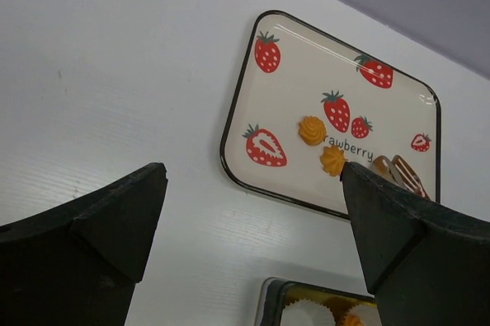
1. gripper left or right of the white strawberry-printed tray at pixel (374, 116)?
Left.
2. As the camera sees it, how much left or right, up or down, and forward or back does the printed strawberry at pixel (265, 151) need to travel to get to the white strawberry-printed tray at pixel (374, 116)?
Right: 17.0 cm, up: 4.9 cm and forward: 9.2 cm.
